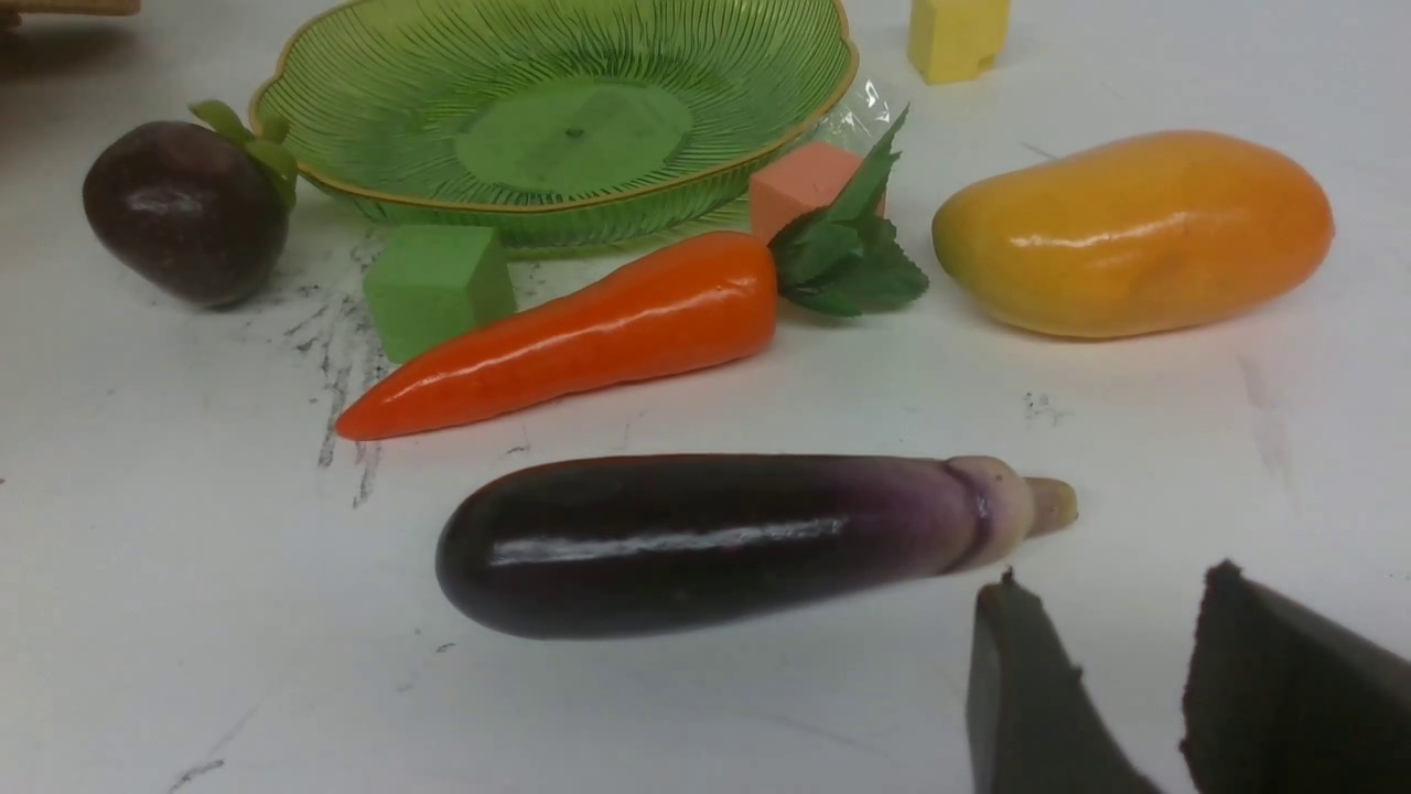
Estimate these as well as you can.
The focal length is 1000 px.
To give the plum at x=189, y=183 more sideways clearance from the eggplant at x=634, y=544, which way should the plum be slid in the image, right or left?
Left.
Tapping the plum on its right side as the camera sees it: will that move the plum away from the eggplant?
Yes.
